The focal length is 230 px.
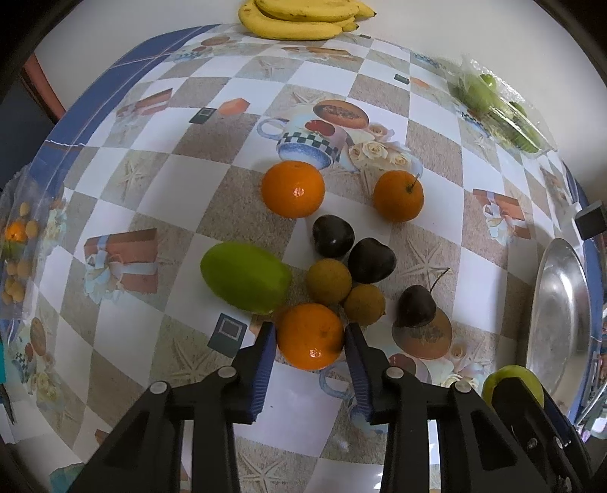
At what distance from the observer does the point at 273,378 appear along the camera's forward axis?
133 mm

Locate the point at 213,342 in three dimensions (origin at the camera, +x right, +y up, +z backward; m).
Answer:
(-0.060, -0.049, -0.136)

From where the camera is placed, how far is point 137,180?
159 millimetres

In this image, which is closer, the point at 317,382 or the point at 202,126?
the point at 317,382

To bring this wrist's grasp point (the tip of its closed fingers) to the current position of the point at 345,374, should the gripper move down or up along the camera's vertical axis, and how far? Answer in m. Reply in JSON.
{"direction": "down", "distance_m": 0.034}

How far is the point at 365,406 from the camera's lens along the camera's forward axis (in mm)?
70

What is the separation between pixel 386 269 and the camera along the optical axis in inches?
5.23

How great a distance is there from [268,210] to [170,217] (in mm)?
77

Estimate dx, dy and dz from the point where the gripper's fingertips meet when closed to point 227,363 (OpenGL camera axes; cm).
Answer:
(-5.1, -2.6, -0.3)

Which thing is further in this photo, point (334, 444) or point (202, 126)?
point (202, 126)

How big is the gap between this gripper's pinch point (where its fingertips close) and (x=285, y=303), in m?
0.023

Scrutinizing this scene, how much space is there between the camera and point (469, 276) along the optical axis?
15.9 centimetres

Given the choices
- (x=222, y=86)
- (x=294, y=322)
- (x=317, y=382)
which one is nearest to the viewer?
(x=294, y=322)

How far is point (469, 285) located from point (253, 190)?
187 mm

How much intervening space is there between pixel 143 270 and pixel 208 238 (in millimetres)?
58

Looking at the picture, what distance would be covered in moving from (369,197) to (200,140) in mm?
155

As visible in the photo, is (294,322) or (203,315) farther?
(203,315)

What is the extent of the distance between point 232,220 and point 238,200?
0.054ft

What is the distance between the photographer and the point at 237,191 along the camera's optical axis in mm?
161

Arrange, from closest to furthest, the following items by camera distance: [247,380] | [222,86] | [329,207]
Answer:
[247,380]
[329,207]
[222,86]

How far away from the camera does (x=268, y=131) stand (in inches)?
6.87

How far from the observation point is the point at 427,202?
170mm

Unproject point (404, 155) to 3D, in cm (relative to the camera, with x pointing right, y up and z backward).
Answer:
(8.7, 10.0, -17.8)

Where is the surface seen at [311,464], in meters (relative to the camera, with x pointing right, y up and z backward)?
(0.003, -0.138, -0.120)

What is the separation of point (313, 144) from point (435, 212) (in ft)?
0.378

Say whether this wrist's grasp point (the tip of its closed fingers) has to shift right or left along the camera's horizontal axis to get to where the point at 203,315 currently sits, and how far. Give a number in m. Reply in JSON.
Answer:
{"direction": "left", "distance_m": 0.067}

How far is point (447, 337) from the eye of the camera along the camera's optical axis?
0.147 metres
